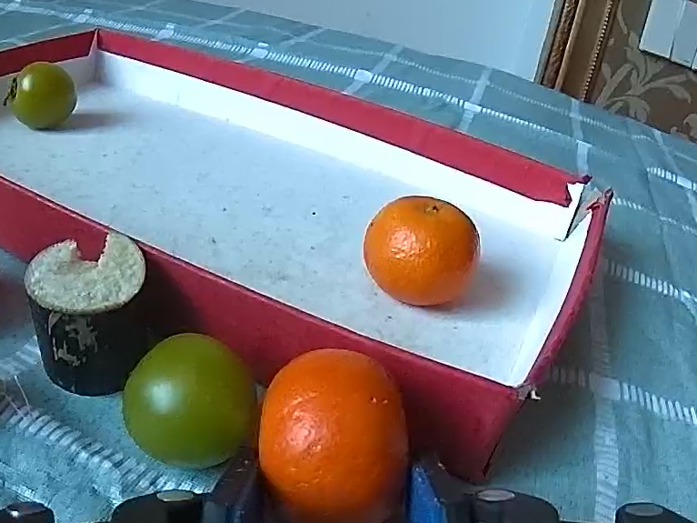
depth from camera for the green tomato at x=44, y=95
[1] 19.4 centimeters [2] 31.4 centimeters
2

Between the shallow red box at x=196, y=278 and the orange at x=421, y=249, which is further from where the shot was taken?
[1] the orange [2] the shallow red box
1

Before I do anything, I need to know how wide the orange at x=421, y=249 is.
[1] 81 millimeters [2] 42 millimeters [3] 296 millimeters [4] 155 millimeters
2

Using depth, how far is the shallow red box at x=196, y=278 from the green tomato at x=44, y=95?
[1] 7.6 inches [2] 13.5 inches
1

